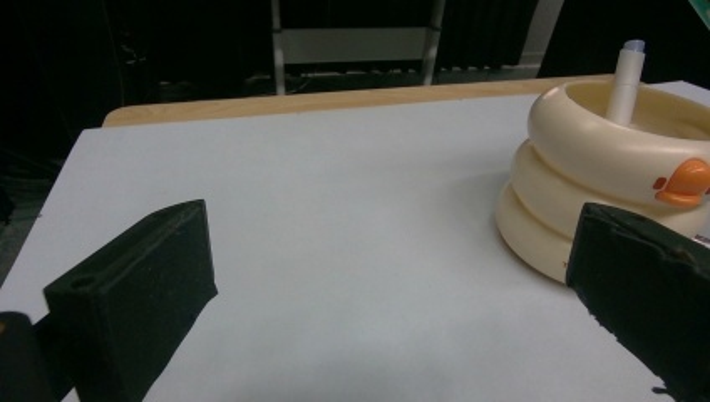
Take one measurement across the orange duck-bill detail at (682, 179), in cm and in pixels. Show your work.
Actual size ≈ 1.9 cm
Endpoints: (682, 163), (682, 206)
Size in the image = 206 - 163 = 43 px
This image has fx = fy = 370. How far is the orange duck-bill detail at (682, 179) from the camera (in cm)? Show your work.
Distance from the camera = focal length × actual size / size in the image = 370 × 1.9 / 43 = 16.3 cm
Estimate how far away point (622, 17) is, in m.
1.094
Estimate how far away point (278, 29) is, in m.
1.529
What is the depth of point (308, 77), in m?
2.097
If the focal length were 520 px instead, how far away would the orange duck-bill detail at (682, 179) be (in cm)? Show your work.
Distance from the camera = focal length × actual size / size in the image = 520 × 1.9 / 43 = 23.0 cm
